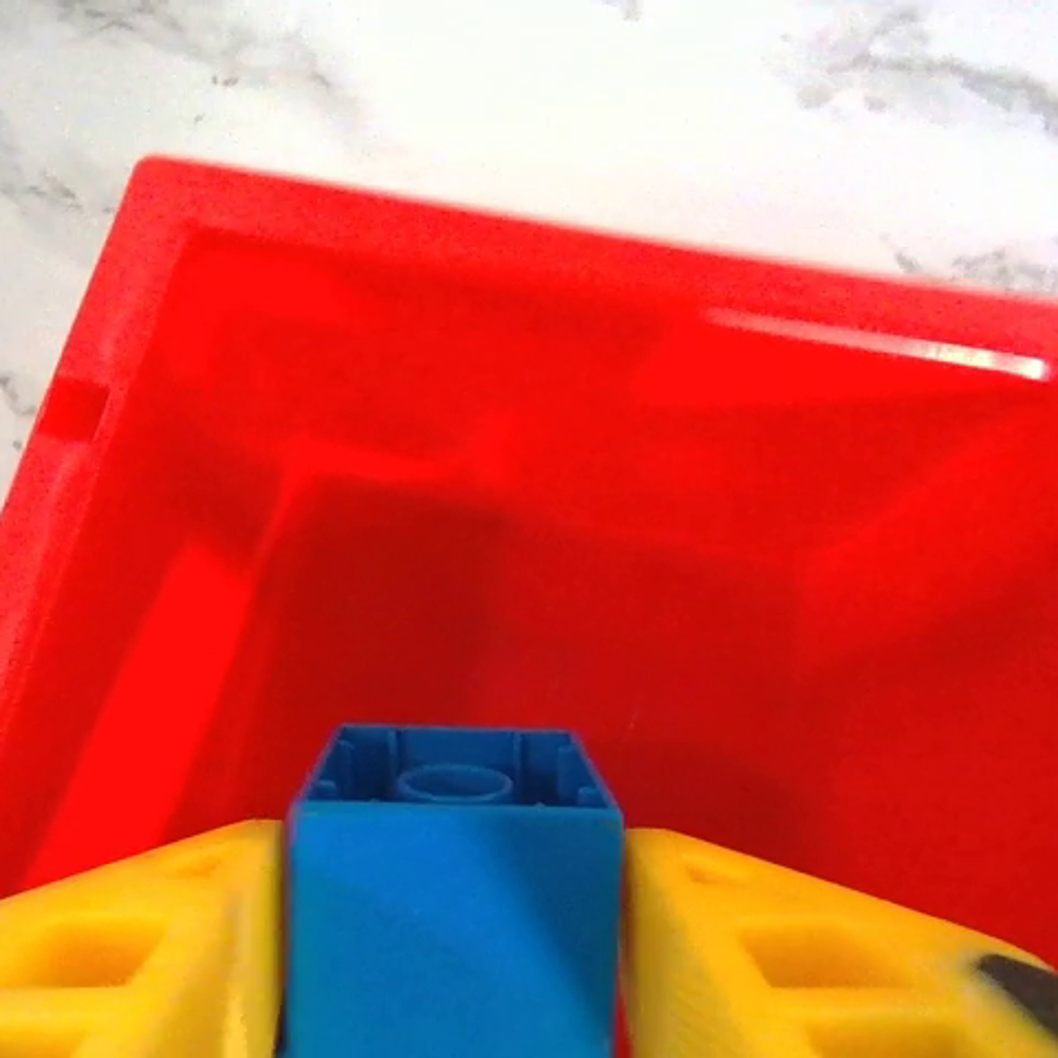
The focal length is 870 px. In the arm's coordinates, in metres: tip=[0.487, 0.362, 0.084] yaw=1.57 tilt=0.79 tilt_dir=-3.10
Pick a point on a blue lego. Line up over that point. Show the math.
Blue lego: pixel (452, 893)
Going straight down, the gripper lands at: (454, 871)
Error right in the image ≈ 0.000 m
Error up in the image ≈ -0.002 m
Image right, in the arm's axes = (cos(yaw), sin(yaw)) = (cos(1.57), sin(1.57)) = (0.001, 1.000)
Image up, in the arm's axes = (-sin(yaw), cos(yaw)) = (-1.000, 0.001)
Move = error right × image right + error up × image up = 0.000 × (0.001, 1.000) + (-0.002) × (-1.000, 0.001) = (0.002, 0.000) m
Goal = tip + move = (0.487, 0.362) + (0.002, 0.000) = (0.489, 0.362) m
Length of the move = √(0.002² + 0.000²) = 0.002 m
Lined up already (within 0.02 m)? 0.002 < 0.02, so yes
